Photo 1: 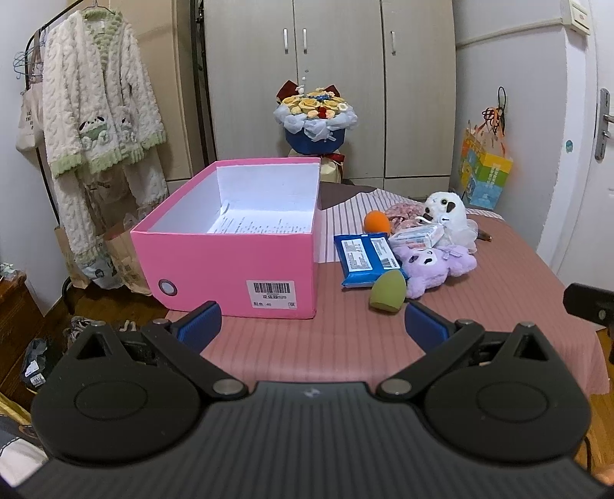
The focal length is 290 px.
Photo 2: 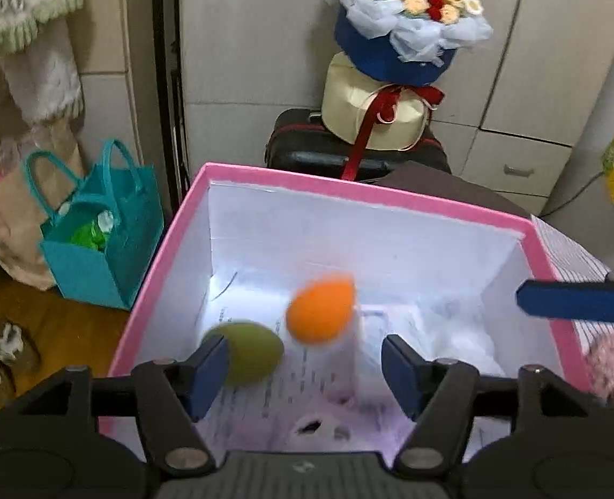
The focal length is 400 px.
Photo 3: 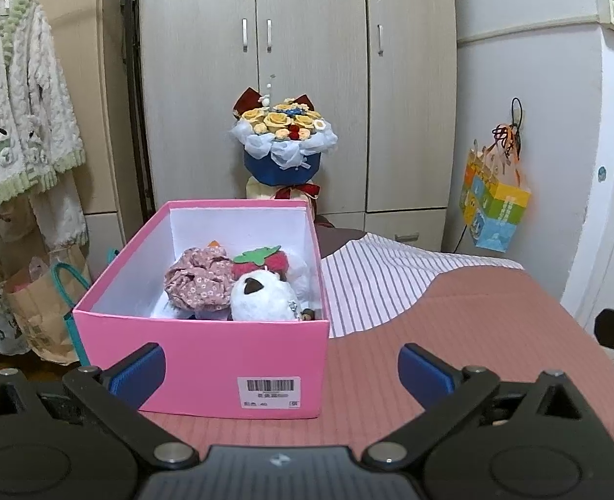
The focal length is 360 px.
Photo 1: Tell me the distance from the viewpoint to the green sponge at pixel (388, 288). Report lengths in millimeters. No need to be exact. ~304 millimetres
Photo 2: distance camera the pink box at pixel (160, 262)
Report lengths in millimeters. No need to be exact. ~166 millimetres
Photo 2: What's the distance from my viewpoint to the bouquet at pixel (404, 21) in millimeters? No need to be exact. ~459 millimetres
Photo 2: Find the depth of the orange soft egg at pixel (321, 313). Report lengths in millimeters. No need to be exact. ~244 millimetres
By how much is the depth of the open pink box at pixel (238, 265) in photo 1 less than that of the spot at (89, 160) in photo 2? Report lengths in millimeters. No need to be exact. 723 millimetres
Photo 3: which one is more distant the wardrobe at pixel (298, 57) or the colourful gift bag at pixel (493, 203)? the wardrobe
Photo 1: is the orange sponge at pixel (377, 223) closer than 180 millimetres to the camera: nope
